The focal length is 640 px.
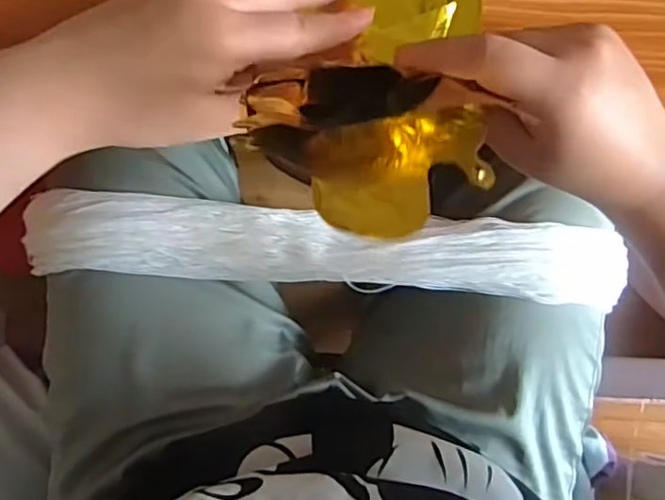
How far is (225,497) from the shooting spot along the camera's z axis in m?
0.347

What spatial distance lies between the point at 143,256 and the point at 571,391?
361 millimetres

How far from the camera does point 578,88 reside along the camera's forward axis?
0.894 ft

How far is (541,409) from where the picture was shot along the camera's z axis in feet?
1.700

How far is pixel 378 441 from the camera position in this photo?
1.498 ft

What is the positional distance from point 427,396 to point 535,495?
0.118m

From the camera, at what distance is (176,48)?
0.292 m

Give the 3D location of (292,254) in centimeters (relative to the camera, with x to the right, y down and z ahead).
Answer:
(-3.3, 0.3, 52.1)

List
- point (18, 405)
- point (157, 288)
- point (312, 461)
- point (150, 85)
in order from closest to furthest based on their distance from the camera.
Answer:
point (150, 85), point (312, 461), point (157, 288), point (18, 405)

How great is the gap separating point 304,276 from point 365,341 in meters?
0.127

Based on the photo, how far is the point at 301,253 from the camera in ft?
1.709

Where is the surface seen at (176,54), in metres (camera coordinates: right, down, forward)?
(-0.071, -0.089, 0.292)

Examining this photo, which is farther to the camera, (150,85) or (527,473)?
(527,473)

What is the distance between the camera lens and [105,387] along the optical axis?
0.485m

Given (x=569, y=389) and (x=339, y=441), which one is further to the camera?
(x=569, y=389)

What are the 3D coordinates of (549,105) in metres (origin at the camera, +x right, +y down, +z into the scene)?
(0.094, -0.063, 0.277)

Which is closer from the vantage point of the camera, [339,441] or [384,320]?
[339,441]

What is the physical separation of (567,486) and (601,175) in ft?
1.145

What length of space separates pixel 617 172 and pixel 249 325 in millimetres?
328

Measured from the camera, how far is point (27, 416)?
22.79 inches

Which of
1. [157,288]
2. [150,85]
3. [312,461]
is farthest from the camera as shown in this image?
[157,288]

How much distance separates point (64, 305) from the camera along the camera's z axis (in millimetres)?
512

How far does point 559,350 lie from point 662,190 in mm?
248
